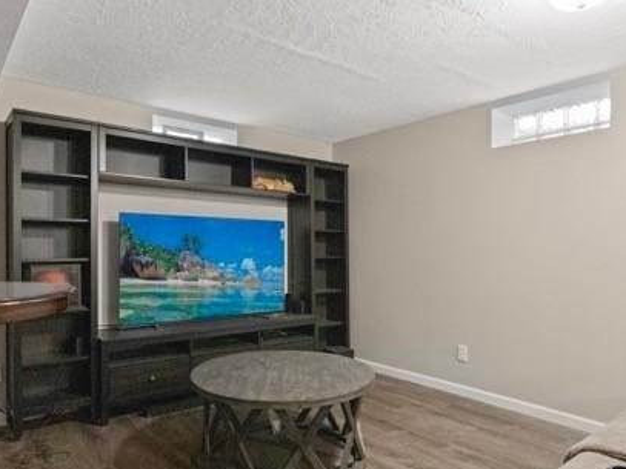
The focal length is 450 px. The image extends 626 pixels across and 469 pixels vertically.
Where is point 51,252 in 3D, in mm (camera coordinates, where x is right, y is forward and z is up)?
(-1722, 2982, -129)

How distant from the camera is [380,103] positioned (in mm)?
3432

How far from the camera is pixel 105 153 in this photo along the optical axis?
3246 millimetres

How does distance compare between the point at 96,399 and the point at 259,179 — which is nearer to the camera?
the point at 96,399

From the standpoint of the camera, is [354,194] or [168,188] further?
[354,194]

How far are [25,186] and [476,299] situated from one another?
3.18 meters

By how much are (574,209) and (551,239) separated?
23cm

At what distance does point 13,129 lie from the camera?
2644 mm

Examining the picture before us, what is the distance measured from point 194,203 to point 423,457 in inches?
97.9

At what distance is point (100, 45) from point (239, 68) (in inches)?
29.5

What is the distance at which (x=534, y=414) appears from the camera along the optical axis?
9.69ft

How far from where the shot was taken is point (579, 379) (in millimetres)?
2788

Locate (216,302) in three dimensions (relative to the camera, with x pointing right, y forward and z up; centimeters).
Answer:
(-76, 352, -54)

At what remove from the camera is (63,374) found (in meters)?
2.97

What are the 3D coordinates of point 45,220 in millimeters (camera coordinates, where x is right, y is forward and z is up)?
(-1626, 2765, 77)

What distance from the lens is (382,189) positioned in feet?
13.5

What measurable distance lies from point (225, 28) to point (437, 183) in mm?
2070

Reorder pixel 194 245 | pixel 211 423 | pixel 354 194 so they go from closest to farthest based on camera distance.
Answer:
1. pixel 211 423
2. pixel 194 245
3. pixel 354 194

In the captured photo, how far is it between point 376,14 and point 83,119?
2.06 meters

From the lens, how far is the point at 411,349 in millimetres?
3773

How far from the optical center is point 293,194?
4.03 metres

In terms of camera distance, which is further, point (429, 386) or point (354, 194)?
point (354, 194)

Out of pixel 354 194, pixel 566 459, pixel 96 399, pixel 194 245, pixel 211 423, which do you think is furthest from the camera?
pixel 354 194
